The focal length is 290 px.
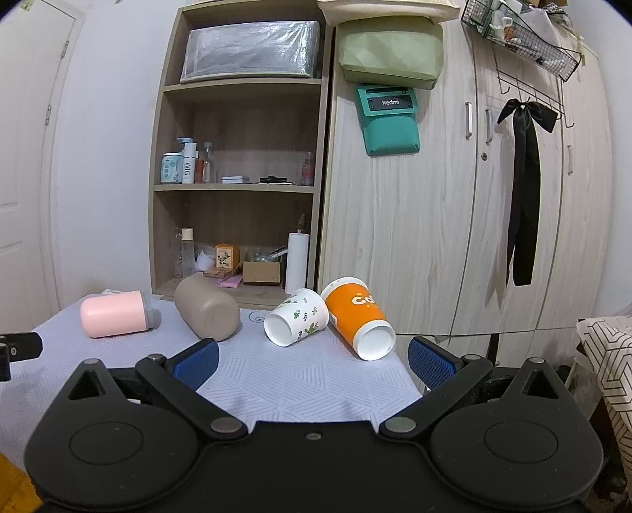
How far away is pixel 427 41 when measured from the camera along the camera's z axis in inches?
18.74

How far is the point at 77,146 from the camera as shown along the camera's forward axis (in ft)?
3.311

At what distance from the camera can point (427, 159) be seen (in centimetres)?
65.3

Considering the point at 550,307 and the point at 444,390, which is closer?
the point at 444,390

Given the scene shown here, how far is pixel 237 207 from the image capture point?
3.359 feet

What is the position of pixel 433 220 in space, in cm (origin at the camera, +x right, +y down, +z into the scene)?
(30.8, -13.9, 69.3)

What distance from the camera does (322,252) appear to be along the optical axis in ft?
2.391

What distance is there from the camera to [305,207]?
1017 millimetres

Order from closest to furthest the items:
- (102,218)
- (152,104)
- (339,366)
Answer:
(339,366), (152,104), (102,218)

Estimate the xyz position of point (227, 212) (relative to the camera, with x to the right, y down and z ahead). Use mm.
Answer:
(-304, -227, 1029)

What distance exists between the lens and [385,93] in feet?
1.887

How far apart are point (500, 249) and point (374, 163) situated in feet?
1.413

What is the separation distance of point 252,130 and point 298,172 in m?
0.234

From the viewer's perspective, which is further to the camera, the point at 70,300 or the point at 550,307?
the point at 70,300

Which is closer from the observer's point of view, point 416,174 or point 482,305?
point 416,174

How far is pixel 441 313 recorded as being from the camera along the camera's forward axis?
2.488 feet

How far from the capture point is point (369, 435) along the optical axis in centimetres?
5.5

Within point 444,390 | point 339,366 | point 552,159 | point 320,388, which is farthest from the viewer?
point 552,159

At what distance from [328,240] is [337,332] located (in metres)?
0.295

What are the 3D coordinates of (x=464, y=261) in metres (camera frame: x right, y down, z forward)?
(0.411, -0.037, 0.719)

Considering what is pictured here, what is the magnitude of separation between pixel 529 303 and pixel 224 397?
36.37 inches

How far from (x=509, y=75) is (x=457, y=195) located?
449 millimetres

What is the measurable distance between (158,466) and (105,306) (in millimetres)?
416
